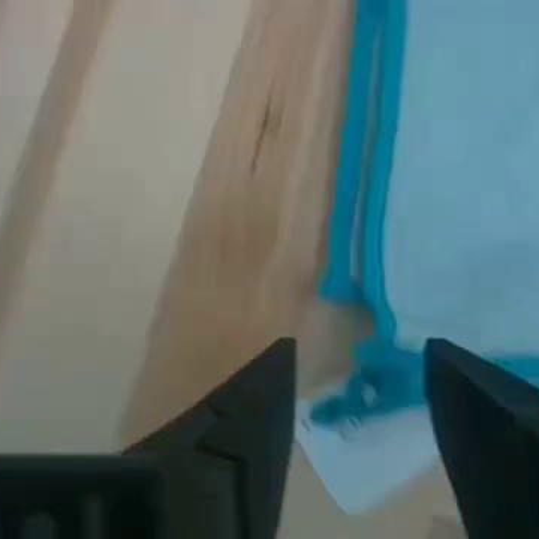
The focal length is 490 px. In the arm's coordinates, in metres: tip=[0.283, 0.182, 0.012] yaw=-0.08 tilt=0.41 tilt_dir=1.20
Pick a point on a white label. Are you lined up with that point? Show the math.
White label: pixel (351, 427)
Going straight down, the gripper lands at: (342, 342)
Error right in the picture ≈ 0.003 m
Error up in the picture ≈ -0.024 m
Picture right, in the arm's axes = (cos(yaw), sin(yaw)) = (cos(-0.08), sin(-0.08)) = (0.997, -0.080)
Picture up, in the arm's axes = (-sin(yaw), cos(yaw)) = (0.080, 0.997)
Move = error right × picture right + error up × picture up = 0.003 × (0.997, -0.080) + (-0.024) × (0.080, 0.997) = (0.001, -0.024) m
Target = tip + move = (0.283, 0.182) + (0.001, -0.024) = (0.284, 0.158) m
Distance to move = √(0.001² + (-0.024)²) = 0.024 m
Lined up (within 0.02 m)? 0.024 ≥ 0.02, so no
